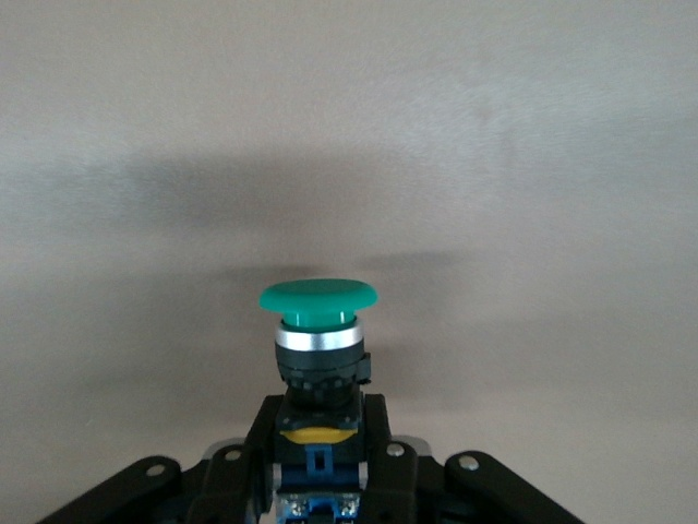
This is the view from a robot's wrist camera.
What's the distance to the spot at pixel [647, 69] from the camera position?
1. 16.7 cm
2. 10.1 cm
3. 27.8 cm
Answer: 1
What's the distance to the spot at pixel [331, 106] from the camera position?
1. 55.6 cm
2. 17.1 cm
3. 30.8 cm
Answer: 2
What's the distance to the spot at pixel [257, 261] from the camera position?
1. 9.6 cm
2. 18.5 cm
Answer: 2
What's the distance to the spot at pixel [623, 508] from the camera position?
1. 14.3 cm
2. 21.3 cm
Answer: 2
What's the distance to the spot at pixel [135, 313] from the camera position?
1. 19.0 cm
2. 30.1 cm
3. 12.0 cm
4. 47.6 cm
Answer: 1
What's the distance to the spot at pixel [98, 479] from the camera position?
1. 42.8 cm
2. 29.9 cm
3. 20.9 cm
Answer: 3
